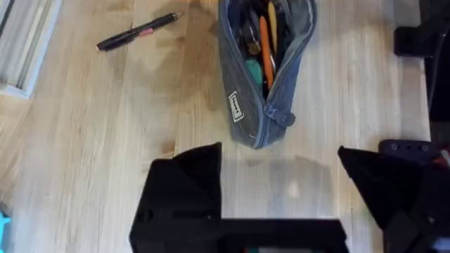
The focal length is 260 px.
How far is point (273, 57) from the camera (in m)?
0.357
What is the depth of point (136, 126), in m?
0.383
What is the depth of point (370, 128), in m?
0.365
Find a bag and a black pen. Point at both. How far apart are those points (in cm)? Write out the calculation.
Bag: pixel (264, 70), depth ≈ 35.5 cm
Black pen: pixel (138, 31), depth ≈ 40.9 cm
Offset in the image plane ≈ 20.6 cm
Depth offset = 40.9 - 35.5 = 5.4 cm
Straight-line distance = sqrt(offset in the image plane^2 + depth offset^2) = sqrt(20.6^2 + 5.4^2) = 21.3 cm
